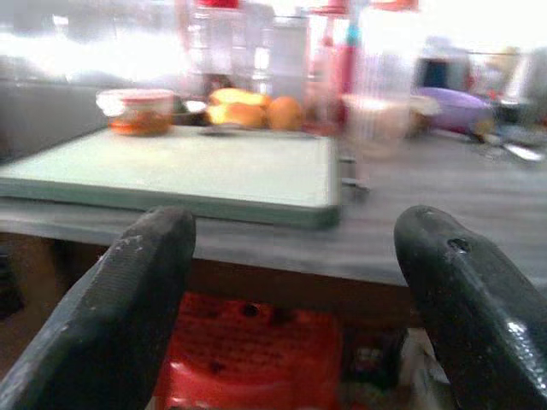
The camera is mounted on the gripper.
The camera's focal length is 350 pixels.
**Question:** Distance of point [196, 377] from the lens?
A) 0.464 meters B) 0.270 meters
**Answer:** A) 0.464 meters

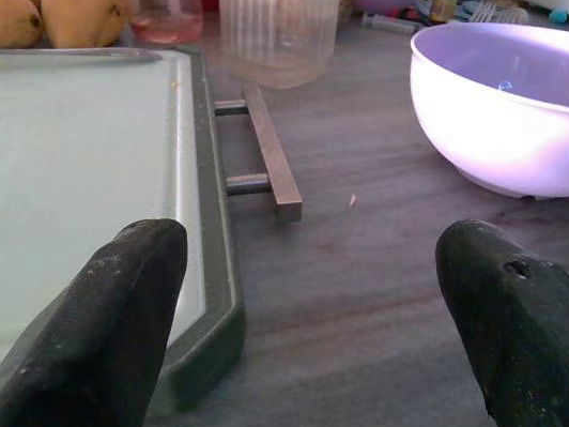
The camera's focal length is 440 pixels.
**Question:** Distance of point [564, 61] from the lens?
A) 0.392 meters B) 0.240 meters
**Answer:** B) 0.240 meters

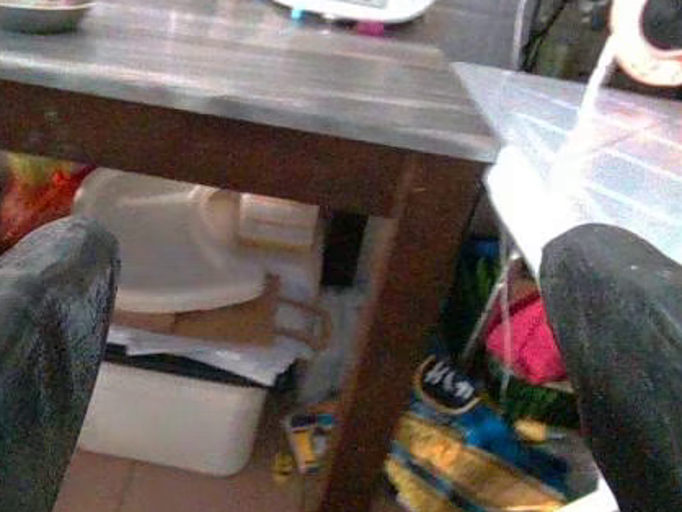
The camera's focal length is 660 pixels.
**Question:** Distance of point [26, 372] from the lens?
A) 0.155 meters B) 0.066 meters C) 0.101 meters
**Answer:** B) 0.066 meters

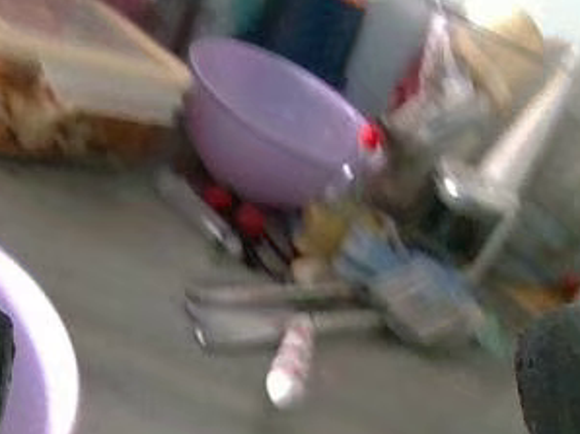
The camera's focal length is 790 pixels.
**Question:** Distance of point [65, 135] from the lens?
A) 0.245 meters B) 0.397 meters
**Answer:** B) 0.397 meters

